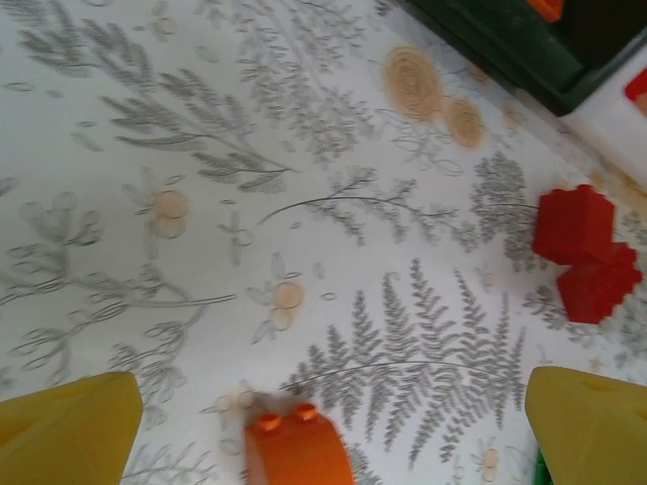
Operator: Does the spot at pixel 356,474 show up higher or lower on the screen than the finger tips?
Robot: The spot at pixel 356,474 is lower in the shot.
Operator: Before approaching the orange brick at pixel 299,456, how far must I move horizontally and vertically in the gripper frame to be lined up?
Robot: The gripper should go 1.2 centimeters left and 5.6 centimeters down.
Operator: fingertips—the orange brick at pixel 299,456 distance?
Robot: Close to 6.2 centimeters.
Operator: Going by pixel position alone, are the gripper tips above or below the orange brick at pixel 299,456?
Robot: In the photo, the gripper tips are above the orange brick at pixel 299,456.
